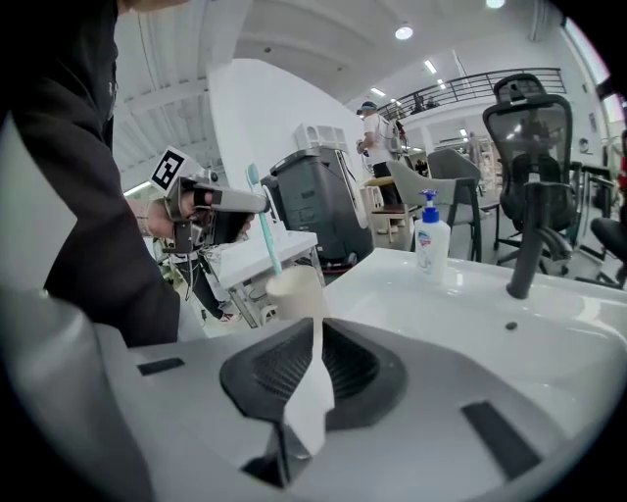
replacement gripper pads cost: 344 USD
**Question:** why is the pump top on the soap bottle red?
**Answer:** It's not red, it's blue.

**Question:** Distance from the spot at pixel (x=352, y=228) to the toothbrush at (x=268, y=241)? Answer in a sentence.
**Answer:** The spot at pixel (x=352, y=228) lies at a distance from the toothbrush at (x=268, y=241) of about 1114 mm.

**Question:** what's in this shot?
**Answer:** A gripper's-eye view of a cup with a toothbrush in it beside a white sink with a pump bottle, with a second hand-held gripper on the left and office chairs and a dark bin in the background.

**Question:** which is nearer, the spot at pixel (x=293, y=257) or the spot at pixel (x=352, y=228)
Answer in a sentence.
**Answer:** In the comparison between the spot at pixel (x=293, y=257) and the spot at pixel (x=352, y=228), the closer to the camera is the spot at pixel (x=293, y=257).

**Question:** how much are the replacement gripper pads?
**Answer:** The replacement gripper pads cost 344 USD.

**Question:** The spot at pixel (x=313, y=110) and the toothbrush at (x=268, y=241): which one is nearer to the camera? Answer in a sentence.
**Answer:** In the depth comparison of the spot at pixel (x=313, y=110) and the toothbrush at (x=268, y=241), the closer one is the toothbrush at (x=268, y=241).

